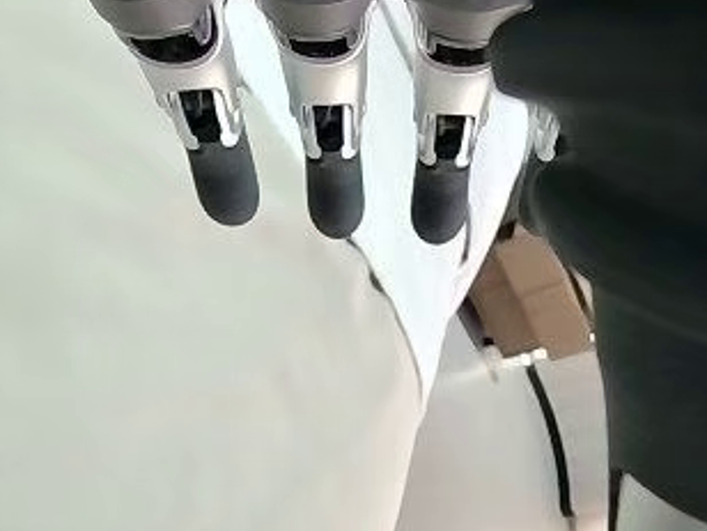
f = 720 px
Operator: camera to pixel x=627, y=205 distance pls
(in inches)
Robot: Around 2.2 inches.
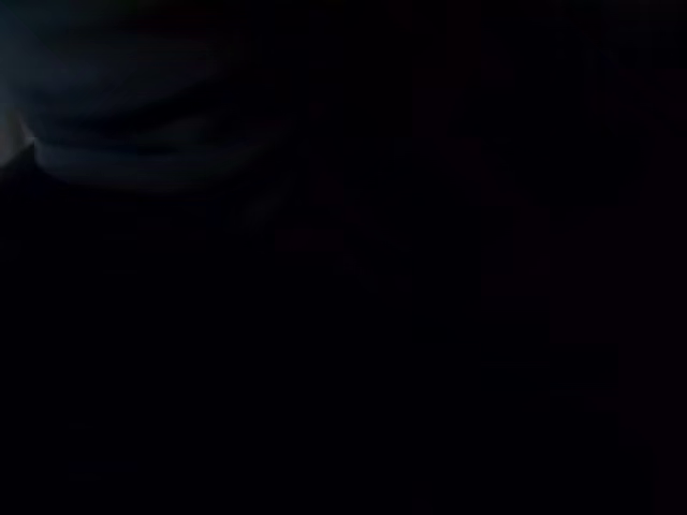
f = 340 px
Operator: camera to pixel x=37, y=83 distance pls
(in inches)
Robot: Around 2.1 inches.
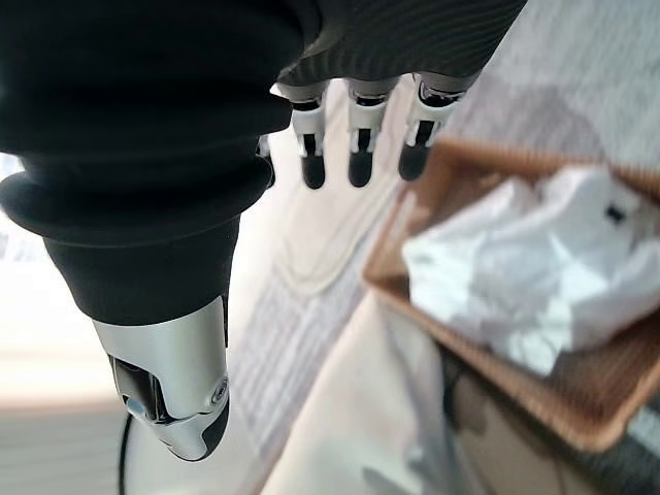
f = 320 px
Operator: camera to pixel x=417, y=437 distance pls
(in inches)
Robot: Around 13.6 inches.
